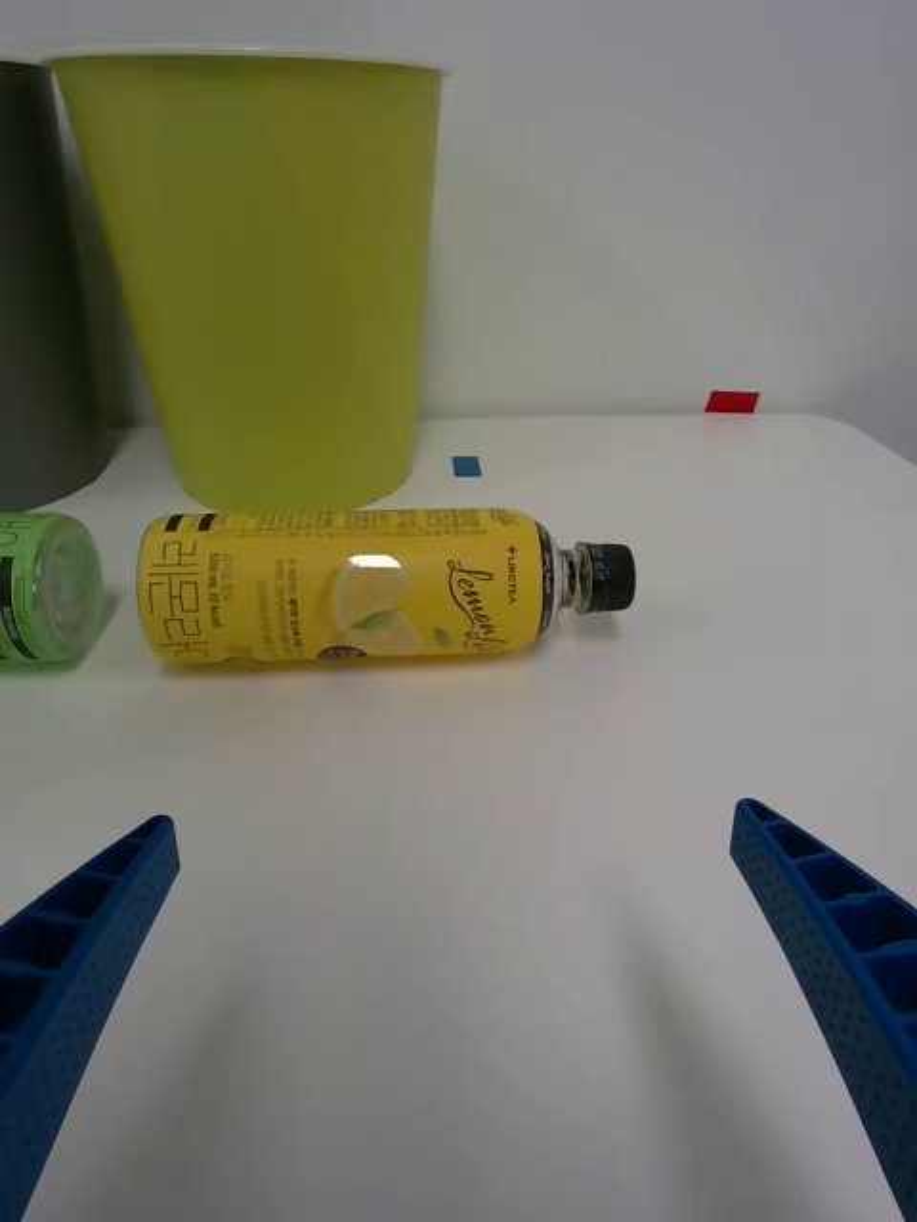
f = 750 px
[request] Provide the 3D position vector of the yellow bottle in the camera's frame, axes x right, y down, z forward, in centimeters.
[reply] [-3.3, -1.2, 29.8]
